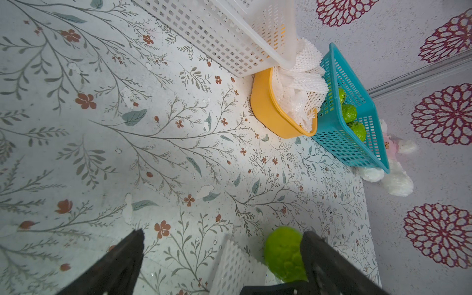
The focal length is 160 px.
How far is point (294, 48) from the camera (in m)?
0.283
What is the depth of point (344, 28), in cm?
55.4
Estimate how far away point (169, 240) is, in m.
0.200
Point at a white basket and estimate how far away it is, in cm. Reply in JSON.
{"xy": [243, 32], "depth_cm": 22.5}
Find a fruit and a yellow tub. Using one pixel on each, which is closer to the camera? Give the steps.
Fruit: at (356, 126), depth: about 55.2 cm
Yellow tub: at (269, 114), depth: about 31.3 cm
Compare the depths: 31.3 < 55.2
Closer to the camera: yellow tub
